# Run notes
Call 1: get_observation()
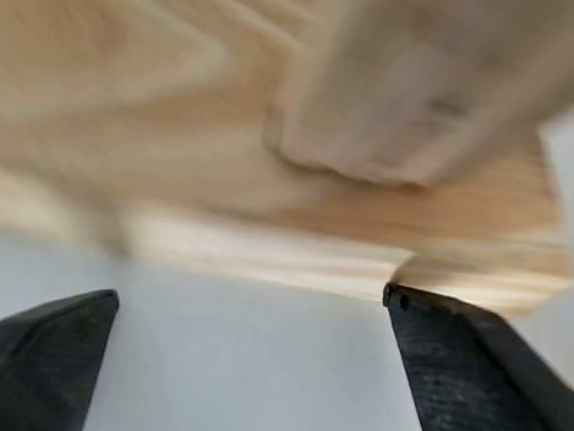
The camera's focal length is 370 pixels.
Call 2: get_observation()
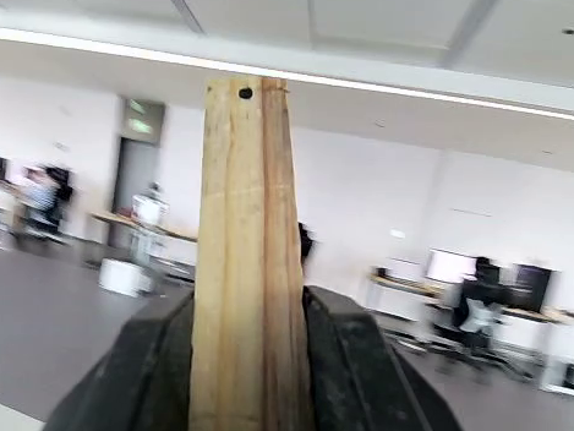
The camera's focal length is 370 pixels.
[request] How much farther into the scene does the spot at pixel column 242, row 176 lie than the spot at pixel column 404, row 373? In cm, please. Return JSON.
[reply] {"value_cm": 3.7}
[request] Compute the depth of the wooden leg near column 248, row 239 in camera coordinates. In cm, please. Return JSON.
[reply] {"value_cm": 9.3}
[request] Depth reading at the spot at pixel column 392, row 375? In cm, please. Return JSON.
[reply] {"value_cm": 6.3}
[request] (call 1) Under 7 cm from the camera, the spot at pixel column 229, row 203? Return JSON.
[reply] {"value": false}
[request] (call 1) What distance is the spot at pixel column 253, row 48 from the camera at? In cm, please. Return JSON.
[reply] {"value_cm": 10.8}
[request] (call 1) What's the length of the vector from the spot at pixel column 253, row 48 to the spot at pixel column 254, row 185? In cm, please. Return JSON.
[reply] {"value_cm": 4.4}
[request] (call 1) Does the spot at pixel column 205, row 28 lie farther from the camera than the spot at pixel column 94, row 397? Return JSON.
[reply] {"value": true}
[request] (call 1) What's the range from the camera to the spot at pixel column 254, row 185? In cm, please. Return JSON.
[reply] {"value_cm": 8.7}
